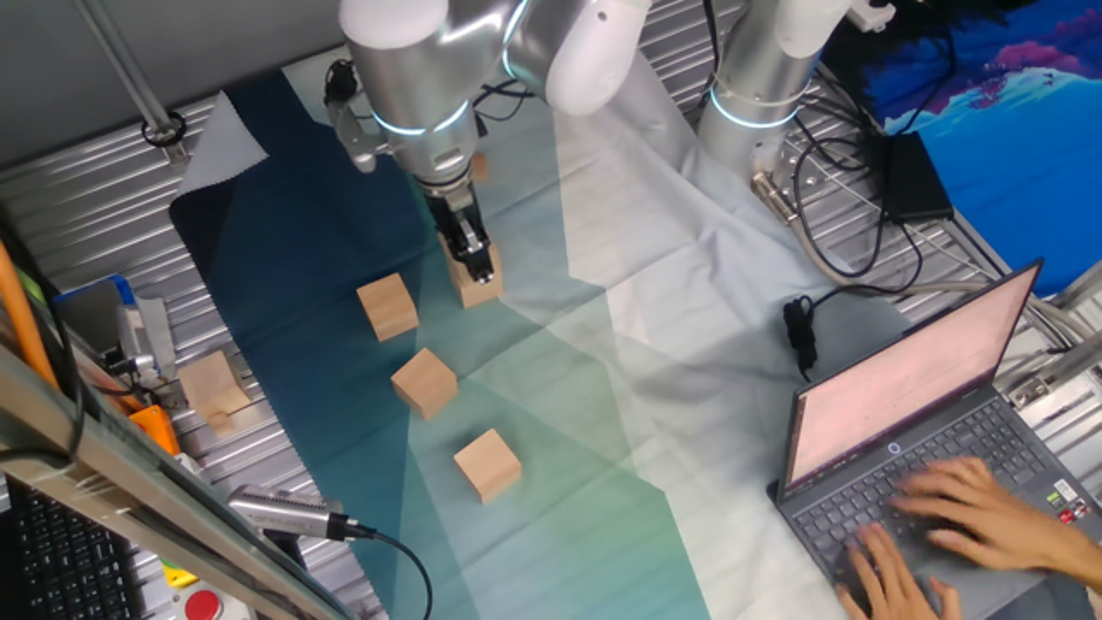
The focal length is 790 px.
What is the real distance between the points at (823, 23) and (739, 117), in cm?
17.4
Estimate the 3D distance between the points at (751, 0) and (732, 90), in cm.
13.2
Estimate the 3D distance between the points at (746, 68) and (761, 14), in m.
0.082
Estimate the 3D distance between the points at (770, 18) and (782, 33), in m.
0.024
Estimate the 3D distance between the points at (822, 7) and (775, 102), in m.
0.156
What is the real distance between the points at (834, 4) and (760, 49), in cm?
9.7
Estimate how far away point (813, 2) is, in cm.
88.7
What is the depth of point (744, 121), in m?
1.077
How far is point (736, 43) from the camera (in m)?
1.001
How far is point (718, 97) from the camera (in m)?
1.078
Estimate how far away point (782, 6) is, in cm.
89.0
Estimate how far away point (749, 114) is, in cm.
106.3
